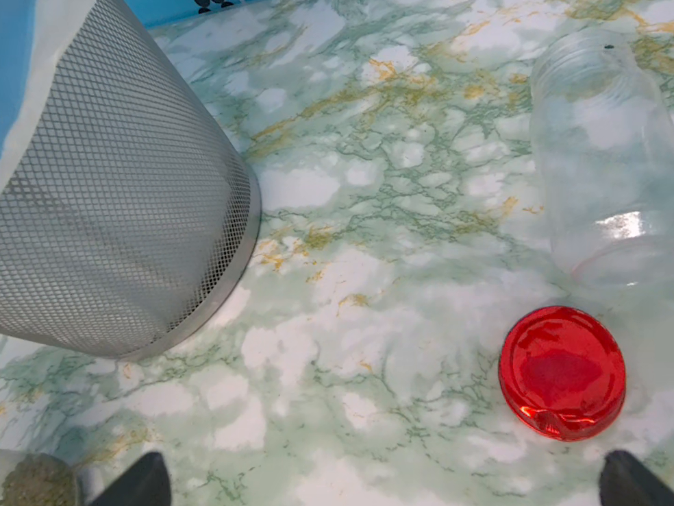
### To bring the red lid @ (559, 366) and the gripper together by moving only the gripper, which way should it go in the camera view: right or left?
right

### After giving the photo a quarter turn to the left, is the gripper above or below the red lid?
below

